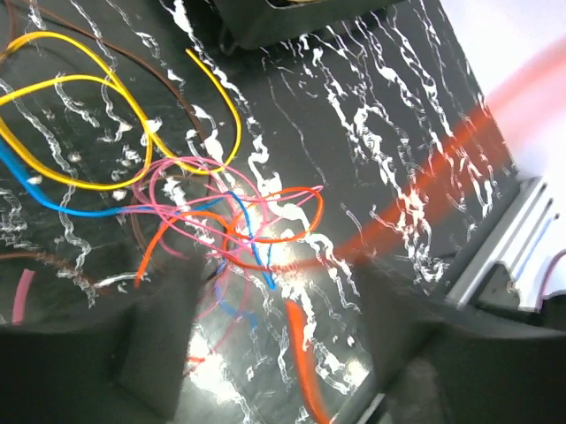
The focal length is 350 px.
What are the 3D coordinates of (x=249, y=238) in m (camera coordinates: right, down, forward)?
(-0.028, 0.019, 0.283)

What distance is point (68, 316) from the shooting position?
0.076m

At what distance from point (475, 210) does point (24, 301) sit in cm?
48.8

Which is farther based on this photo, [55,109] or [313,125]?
[313,125]

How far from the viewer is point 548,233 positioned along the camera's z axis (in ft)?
1.824

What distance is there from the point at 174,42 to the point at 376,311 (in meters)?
0.260

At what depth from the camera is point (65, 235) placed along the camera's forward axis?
21.7 centimetres

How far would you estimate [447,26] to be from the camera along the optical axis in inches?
19.05

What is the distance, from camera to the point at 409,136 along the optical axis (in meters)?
0.407

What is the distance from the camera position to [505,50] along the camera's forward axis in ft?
1.653

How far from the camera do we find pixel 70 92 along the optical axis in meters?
0.229

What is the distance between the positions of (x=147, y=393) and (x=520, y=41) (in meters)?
0.622

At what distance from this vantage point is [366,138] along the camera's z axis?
1.210ft

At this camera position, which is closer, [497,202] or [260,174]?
[260,174]

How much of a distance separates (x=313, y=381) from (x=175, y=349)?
0.221 m

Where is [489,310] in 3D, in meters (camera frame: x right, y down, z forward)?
(0.251, 0.117, 0.418)

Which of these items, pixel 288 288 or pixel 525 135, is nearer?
pixel 288 288
